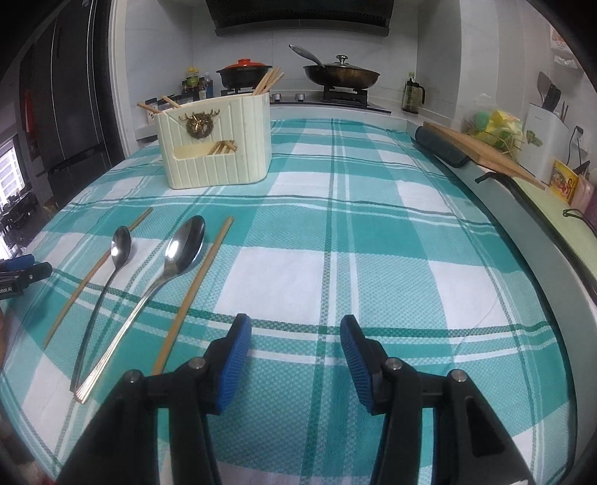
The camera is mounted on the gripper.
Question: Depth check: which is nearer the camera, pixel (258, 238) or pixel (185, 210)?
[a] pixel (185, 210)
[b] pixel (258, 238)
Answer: b

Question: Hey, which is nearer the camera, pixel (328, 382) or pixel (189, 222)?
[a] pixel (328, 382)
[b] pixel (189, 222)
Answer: a

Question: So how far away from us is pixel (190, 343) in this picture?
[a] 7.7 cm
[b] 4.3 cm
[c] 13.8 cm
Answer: c

